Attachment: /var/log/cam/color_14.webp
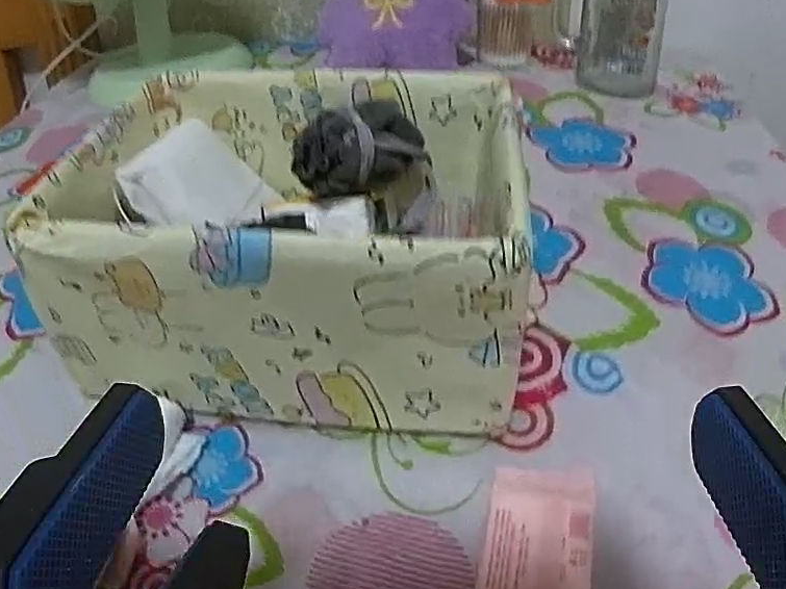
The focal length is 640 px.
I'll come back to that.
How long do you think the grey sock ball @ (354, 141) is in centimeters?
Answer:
Approx. 6.3 cm.
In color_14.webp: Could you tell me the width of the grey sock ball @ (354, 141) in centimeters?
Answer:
Approx. 3.7 cm.
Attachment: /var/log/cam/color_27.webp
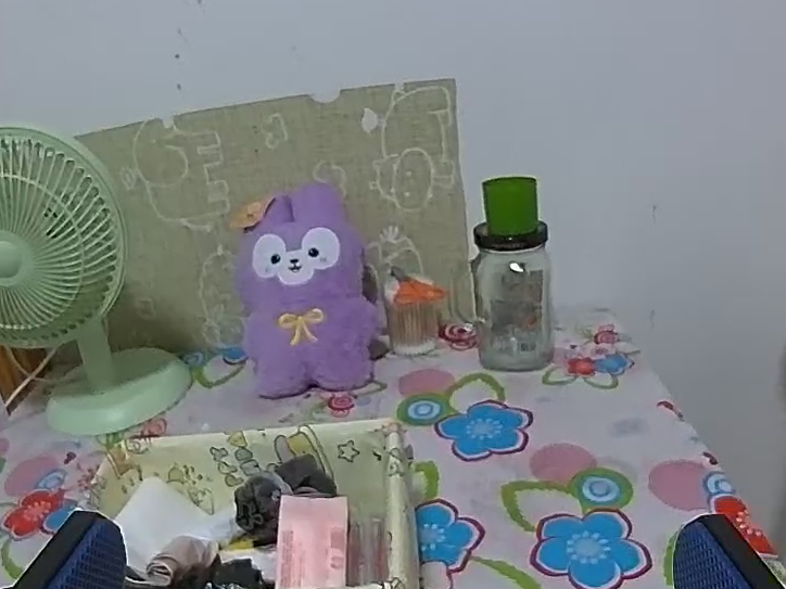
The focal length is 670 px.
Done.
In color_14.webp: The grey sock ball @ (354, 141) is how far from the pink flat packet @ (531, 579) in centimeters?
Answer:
Approx. 19.3 cm.
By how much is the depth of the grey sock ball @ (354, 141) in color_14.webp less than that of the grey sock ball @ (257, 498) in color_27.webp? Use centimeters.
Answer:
9.1 cm.
